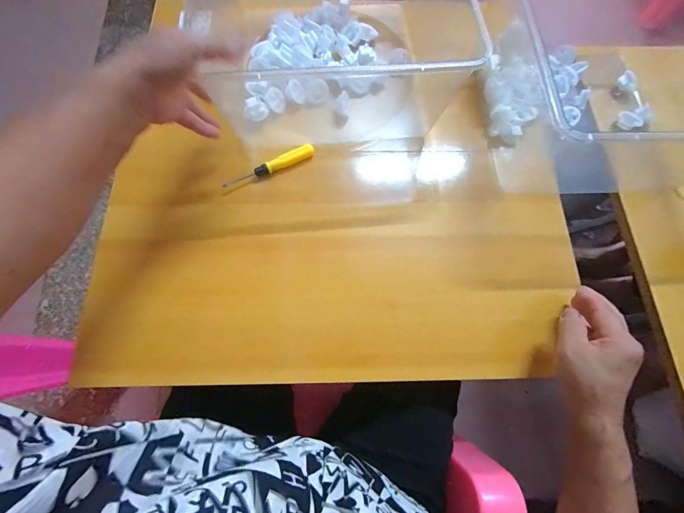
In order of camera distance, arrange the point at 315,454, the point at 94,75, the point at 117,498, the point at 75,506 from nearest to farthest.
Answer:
the point at 75,506, the point at 117,498, the point at 94,75, the point at 315,454

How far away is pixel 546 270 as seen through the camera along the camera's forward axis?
39.7cm

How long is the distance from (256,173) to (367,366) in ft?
0.93

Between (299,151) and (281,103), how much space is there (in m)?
0.08

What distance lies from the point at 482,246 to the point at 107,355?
1.529 ft

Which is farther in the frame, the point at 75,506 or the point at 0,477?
the point at 75,506

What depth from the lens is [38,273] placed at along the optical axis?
0.23 metres

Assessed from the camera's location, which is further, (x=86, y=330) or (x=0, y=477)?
(x=86, y=330)

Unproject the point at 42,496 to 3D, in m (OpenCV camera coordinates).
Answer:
(-0.157, 0.126, 0.163)

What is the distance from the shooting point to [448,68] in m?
0.30

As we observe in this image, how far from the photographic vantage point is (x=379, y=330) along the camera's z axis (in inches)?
14.66

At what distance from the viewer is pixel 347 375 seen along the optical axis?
14.12 inches

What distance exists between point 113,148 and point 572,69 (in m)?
0.60

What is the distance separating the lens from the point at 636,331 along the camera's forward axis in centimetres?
40.5

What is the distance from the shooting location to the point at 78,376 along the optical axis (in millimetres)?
335

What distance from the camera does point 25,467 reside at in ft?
0.55

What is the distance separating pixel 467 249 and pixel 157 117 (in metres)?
0.37

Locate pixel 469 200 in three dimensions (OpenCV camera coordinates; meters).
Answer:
(0.177, -0.078, 0.432)

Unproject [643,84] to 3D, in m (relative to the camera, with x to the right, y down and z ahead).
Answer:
(0.481, -0.274, 0.497)

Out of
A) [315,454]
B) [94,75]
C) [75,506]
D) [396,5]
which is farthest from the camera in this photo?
[396,5]

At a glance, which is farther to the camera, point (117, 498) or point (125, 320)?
point (125, 320)

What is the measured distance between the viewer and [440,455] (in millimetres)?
416

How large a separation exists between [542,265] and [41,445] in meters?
0.49
